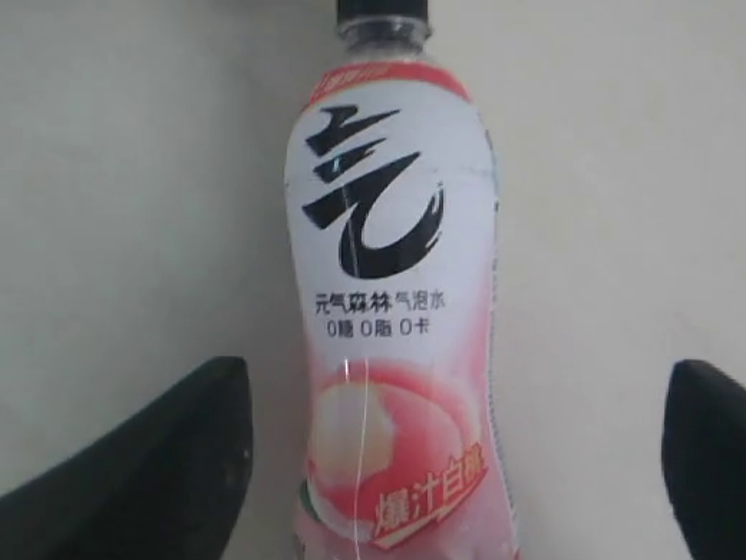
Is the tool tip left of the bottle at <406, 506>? no
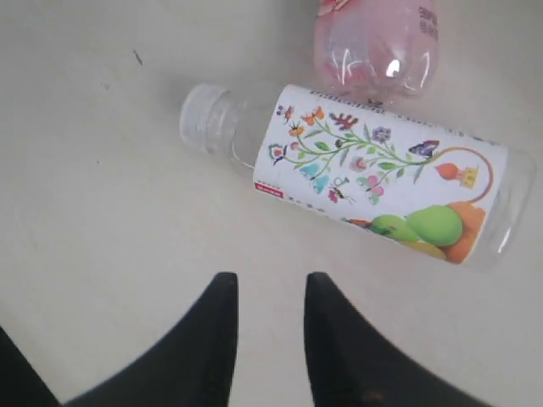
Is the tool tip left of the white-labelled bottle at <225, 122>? no
